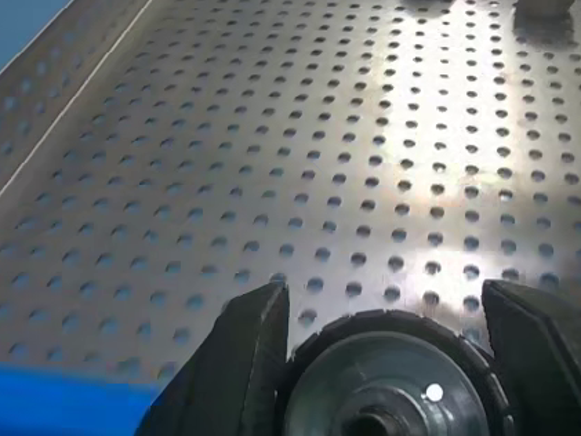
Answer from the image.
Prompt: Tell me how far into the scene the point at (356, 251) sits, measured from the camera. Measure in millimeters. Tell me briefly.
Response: From the viewpoint of this photo, the point at (356, 251) is 229 mm away.

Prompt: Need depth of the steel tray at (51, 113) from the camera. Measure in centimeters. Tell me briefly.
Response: From where the picture was taken, the steel tray at (51, 113) is about 31.7 cm away.

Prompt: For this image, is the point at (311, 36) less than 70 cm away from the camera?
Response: yes

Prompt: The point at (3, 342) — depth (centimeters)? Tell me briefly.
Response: The distance between the lens and the point at (3, 342) is 22.2 cm.

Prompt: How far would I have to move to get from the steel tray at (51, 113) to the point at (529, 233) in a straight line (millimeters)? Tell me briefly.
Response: The estimated distance from the point at (529, 233) to the steel tray at (51, 113) is 261 mm.

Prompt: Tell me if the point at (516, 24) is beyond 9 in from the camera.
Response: yes

